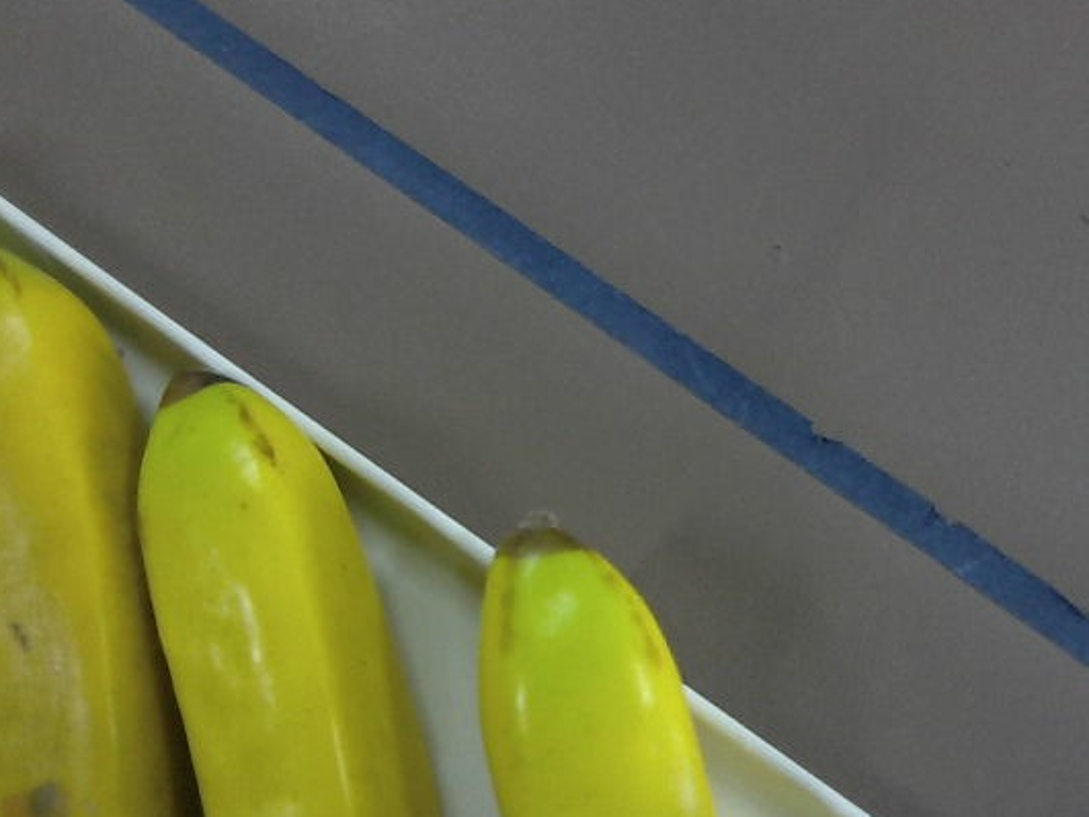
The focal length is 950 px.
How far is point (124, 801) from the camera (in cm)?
15.3
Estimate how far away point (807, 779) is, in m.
0.184
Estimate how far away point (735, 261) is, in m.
0.214
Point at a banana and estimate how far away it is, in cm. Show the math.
Pixel: (587, 729)
Endpoints: (484, 738), (681, 689)
Apparent span = √((681 - 484)² + (738 - 689)²) = 203 px
Real span ≈ 3.3 cm
Depth = focal length × real span / apparent span = 950 × 3.3 / 203 = 15.4 cm
